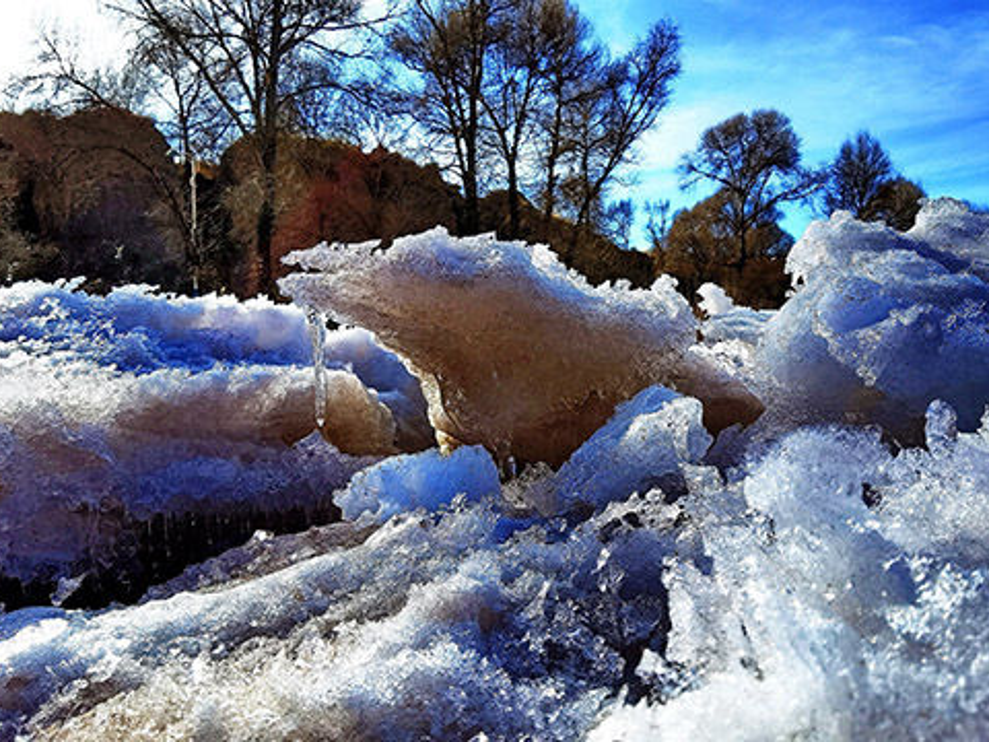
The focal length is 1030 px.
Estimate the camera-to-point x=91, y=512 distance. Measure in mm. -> 930 mm
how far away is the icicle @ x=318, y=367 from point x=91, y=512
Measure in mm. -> 264 mm
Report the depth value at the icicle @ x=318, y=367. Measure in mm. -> 1077 mm
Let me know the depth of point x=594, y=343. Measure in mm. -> 1004 mm
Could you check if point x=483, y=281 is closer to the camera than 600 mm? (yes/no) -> no
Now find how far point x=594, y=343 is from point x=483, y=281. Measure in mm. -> 130 mm
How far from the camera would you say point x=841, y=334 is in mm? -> 909 mm
